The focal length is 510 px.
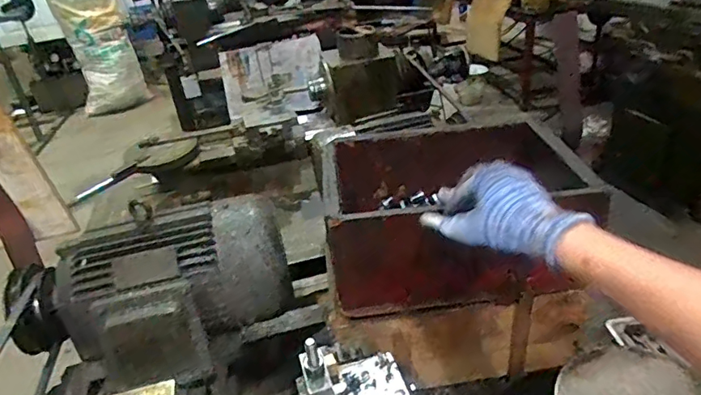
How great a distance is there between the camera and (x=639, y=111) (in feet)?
7.306

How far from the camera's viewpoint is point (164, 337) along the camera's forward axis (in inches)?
24.19

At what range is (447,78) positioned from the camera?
1427 mm

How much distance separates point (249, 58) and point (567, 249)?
2.627m

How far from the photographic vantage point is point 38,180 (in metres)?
0.837

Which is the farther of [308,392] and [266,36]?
[266,36]

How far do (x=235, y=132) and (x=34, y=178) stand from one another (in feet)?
1.994

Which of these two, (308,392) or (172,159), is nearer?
(308,392)

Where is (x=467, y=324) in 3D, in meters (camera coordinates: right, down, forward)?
(0.170, 0.184, 0.735)

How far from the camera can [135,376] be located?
635 millimetres

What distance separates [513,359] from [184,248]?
500mm

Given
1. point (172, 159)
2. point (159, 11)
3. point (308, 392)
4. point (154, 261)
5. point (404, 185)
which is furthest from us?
point (159, 11)

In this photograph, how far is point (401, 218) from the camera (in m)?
0.607

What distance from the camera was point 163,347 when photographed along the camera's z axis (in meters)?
0.617

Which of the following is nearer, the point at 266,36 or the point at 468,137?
the point at 468,137

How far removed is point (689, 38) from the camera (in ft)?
6.946

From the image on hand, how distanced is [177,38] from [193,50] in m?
0.117

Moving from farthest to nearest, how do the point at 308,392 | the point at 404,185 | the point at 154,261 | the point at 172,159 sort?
the point at 172,159
the point at 404,185
the point at 154,261
the point at 308,392

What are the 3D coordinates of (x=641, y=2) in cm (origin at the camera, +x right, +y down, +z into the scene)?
(130.4, -87.2, 227.0)

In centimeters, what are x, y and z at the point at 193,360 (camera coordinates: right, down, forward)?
(-19.7, 20.5, 63.8)

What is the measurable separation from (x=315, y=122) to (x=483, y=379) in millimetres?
899

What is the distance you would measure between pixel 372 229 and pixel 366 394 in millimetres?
188

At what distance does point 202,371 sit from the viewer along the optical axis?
2.139 ft
